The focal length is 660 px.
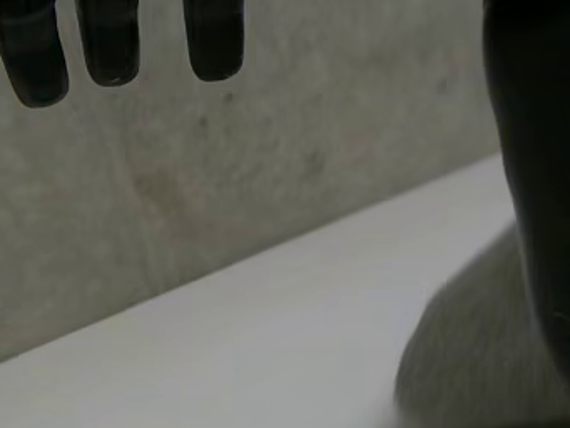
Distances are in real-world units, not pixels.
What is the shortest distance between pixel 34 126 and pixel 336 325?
33.8 centimetres

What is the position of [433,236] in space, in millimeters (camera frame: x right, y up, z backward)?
(143, -23, -650)

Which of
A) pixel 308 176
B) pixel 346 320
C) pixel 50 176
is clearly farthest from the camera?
pixel 308 176

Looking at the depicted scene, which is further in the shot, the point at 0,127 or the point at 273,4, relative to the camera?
the point at 273,4

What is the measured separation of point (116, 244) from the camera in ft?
2.130

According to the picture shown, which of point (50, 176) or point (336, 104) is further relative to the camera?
point (336, 104)

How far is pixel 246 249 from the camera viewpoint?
2.350 feet

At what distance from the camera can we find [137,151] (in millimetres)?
654

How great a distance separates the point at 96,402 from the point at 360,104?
45.9cm

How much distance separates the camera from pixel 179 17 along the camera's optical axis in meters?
0.665

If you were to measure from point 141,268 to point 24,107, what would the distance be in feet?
0.624

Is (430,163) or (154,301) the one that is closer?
(154,301)

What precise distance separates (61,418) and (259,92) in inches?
15.75

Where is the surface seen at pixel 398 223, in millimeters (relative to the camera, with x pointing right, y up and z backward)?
(119, -11, -710)

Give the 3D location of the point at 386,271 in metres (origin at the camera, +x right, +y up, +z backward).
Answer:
(0.089, -0.052, -0.586)

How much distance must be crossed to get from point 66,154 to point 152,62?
0.411 feet

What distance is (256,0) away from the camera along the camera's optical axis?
703 mm

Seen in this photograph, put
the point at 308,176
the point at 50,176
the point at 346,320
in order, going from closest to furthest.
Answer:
1. the point at 346,320
2. the point at 50,176
3. the point at 308,176

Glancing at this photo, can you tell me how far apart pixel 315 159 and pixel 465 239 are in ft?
0.662

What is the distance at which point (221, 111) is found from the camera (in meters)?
0.693

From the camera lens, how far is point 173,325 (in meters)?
0.583

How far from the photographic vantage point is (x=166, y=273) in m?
0.676

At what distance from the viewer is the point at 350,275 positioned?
59.5 centimetres
